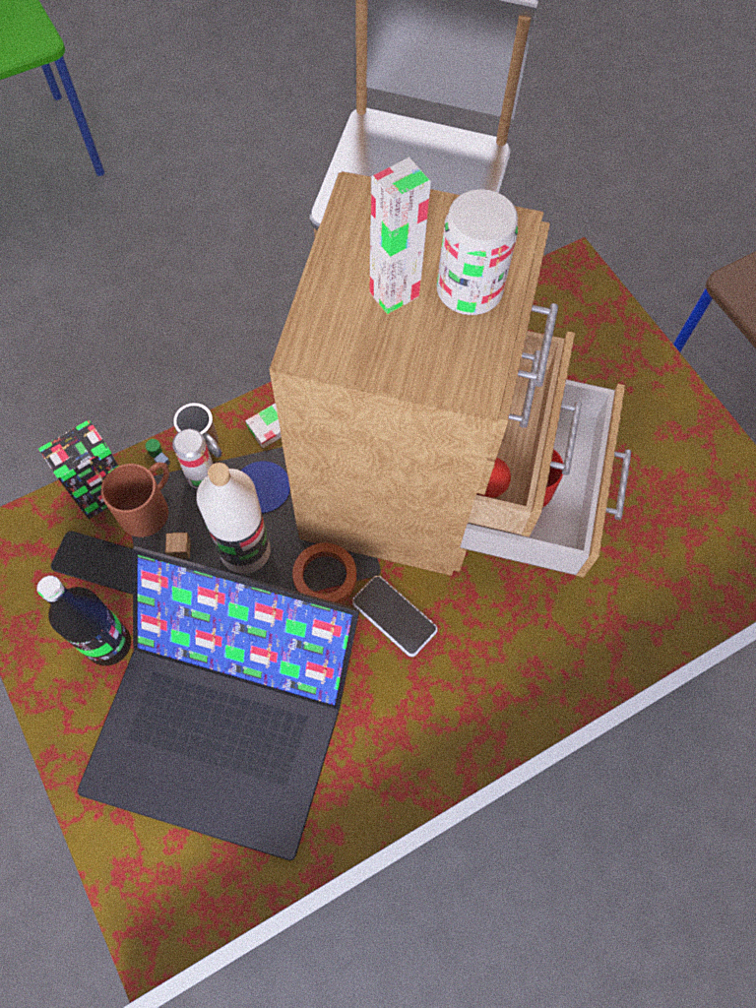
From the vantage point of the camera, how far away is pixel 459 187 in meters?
2.198

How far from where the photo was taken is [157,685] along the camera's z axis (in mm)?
1399

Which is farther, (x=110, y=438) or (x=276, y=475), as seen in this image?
(x=110, y=438)

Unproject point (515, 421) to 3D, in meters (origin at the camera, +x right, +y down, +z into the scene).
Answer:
(0.217, -0.130, 1.365)

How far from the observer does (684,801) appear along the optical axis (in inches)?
80.73

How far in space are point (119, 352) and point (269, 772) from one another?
1.565 meters

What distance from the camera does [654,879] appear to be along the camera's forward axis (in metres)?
1.981

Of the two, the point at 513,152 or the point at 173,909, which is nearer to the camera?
the point at 173,909

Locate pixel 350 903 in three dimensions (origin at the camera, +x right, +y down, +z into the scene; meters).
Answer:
(-0.061, 0.900, 1.949)

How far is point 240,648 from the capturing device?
136.1cm

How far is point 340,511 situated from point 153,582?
307 mm

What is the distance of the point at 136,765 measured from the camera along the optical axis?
1350 millimetres

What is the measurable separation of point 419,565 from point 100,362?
143.6 centimetres

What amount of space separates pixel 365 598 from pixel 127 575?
0.409 m

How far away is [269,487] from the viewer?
61.11 inches

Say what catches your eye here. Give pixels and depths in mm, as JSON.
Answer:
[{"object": "cube", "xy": [178, 545], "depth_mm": 1471}, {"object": "jar", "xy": [476, 251], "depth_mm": 951}]

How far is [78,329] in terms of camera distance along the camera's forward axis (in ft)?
8.366

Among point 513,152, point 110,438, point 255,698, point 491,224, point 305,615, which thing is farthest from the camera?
point 513,152
